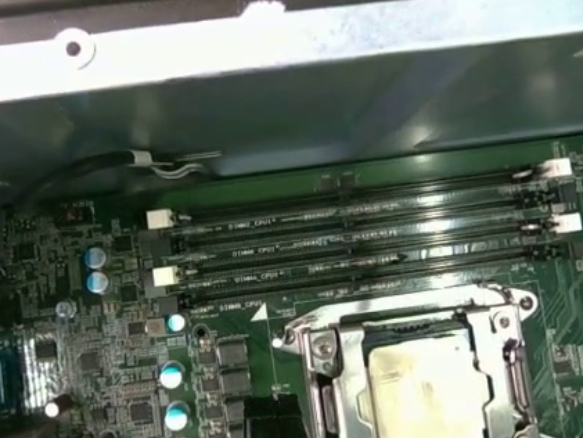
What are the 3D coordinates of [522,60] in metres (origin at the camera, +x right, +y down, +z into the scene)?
(0.048, -0.033, 0.119)

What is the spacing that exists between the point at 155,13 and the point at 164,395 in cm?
17.0

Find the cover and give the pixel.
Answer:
[339, 386]

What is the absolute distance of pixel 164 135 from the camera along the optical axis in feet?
0.490

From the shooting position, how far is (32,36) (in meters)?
0.061

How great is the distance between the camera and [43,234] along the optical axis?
20.2 centimetres

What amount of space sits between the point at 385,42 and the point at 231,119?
79 mm

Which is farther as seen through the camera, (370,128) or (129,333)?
(129,333)

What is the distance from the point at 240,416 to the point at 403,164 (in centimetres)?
11.4

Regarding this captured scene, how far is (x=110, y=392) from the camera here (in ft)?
0.661

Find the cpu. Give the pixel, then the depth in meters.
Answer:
[424, 401], 0.207 meters

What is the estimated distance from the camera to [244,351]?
20.2 centimetres

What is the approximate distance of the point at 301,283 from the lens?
212 mm

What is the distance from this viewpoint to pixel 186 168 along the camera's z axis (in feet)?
0.619

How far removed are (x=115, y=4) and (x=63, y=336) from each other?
6.60 inches

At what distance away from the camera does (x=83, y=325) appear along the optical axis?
202 mm

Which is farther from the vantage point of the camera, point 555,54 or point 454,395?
point 454,395

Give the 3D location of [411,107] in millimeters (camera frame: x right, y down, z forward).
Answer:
(32, -30, 151)

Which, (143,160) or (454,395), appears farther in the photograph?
(454,395)
